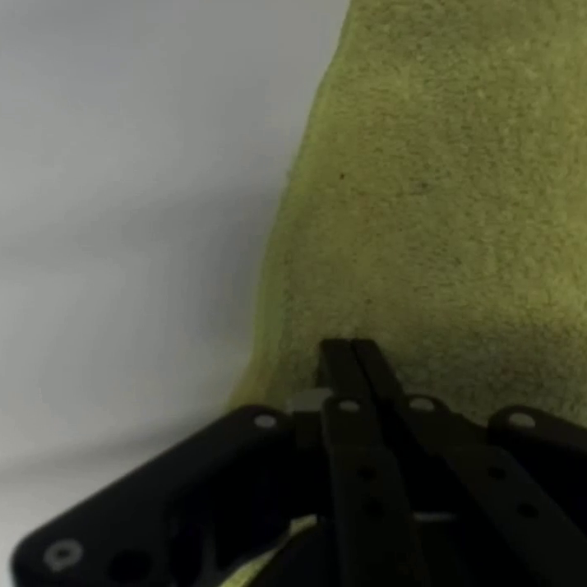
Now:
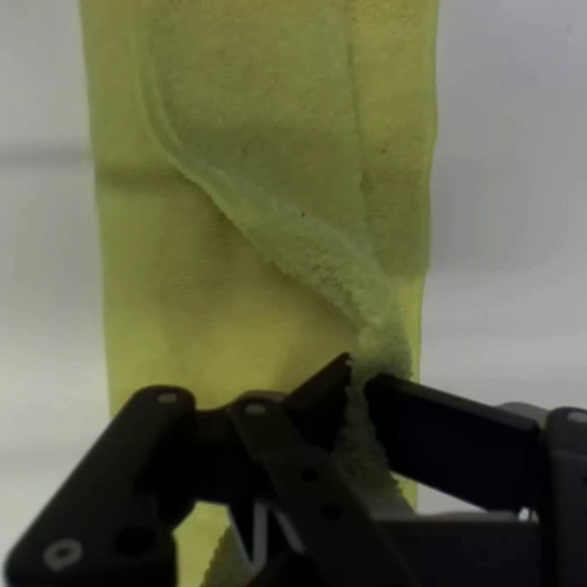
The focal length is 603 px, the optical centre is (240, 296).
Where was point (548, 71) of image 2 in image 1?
out of view
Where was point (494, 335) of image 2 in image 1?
out of view
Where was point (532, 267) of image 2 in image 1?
out of view
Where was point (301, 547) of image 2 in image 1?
on the gripper
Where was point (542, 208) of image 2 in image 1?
out of view
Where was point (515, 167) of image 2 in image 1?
out of view
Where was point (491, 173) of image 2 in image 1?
out of view
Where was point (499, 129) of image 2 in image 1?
out of view
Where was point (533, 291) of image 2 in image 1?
out of view
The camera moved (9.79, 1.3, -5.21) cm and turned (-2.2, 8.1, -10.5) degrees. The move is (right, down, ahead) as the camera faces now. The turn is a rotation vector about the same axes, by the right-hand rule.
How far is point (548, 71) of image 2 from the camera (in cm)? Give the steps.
Match in image 1: out of view, so can't triangulate
Estimated depth ≈ 22.7 cm
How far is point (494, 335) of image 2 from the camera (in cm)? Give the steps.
Match in image 1: out of view, so can't triangulate
Estimated depth ≈ 23.7 cm
